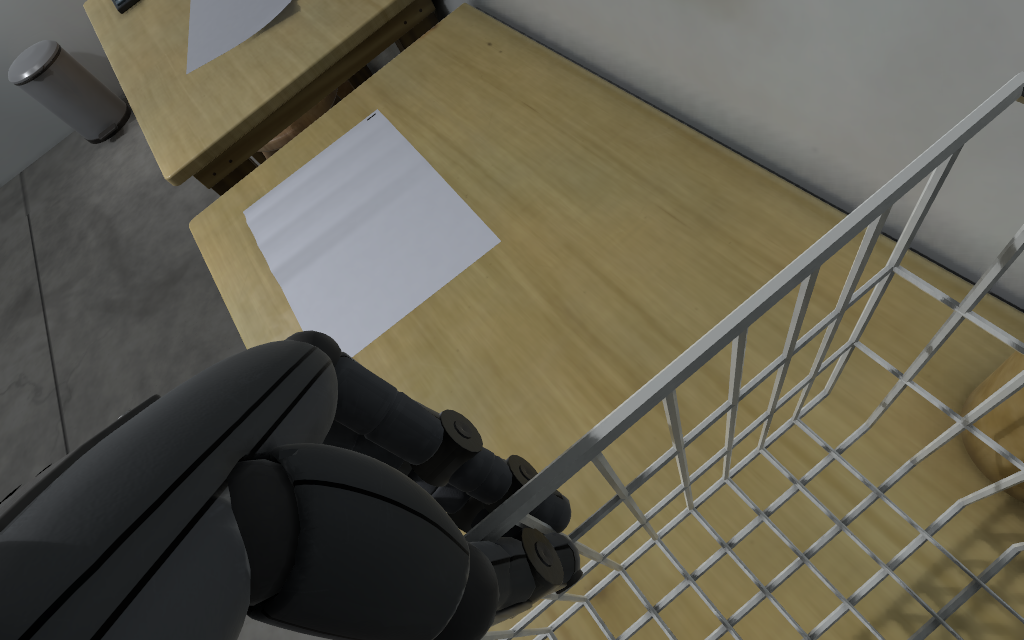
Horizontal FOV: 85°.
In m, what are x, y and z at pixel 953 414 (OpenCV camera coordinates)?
(0.153, 0.033, 0.194)

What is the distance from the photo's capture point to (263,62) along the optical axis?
2.791ft

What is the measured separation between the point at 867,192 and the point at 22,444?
232.8 cm

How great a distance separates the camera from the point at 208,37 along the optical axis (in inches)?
37.64

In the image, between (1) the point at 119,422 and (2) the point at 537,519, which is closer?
(1) the point at 119,422

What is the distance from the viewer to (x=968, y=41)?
0.940 ft

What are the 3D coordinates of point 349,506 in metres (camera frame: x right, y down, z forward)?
(-0.022, 0.026, 0.077)

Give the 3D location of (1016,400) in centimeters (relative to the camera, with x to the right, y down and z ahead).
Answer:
(24.9, 4.0, 27.6)

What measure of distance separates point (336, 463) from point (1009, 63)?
14.50 inches

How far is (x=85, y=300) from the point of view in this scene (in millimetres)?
2039

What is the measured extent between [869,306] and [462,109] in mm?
546

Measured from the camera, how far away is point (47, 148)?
8.965 ft

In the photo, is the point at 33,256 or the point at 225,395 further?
the point at 33,256

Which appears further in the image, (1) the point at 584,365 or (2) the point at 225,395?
(1) the point at 584,365

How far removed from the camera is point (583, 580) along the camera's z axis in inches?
14.70

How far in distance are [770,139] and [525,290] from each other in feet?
0.783

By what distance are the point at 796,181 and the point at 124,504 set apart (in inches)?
20.33

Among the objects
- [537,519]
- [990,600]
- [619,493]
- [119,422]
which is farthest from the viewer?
[990,600]

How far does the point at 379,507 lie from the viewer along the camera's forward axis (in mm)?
80

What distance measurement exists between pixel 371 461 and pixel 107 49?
4.478ft

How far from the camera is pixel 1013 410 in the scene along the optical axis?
0.281 m

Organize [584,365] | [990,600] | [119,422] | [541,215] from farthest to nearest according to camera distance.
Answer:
[541,215]
[584,365]
[990,600]
[119,422]

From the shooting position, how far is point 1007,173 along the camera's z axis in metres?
0.318
